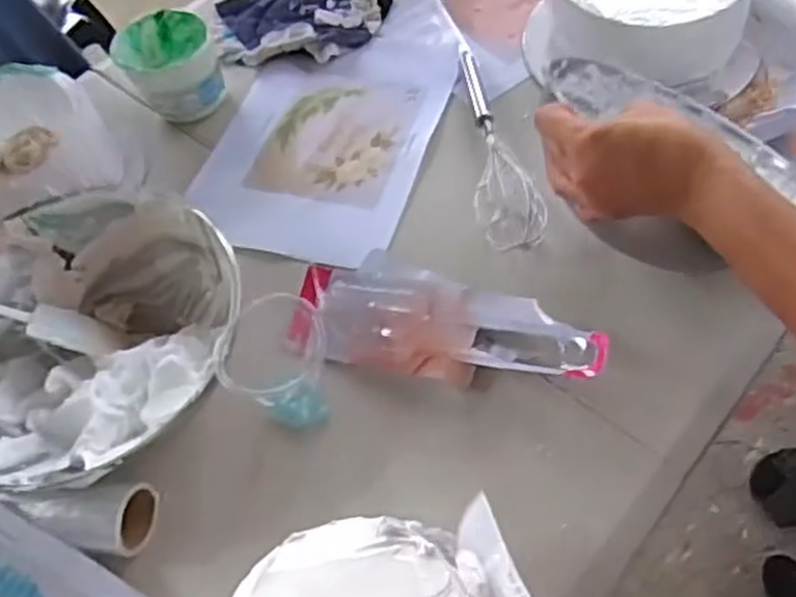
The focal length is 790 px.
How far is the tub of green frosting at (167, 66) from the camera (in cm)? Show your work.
Endpoints: (139, 18), (213, 112)
Actual span ≈ 12.2 cm
Apparent span = √((213 - 139)² + (112 - 18)²) = 120 px
Depth = focal length × actual span / apparent span = 790 × 12.2 / 120 = 80.3 cm
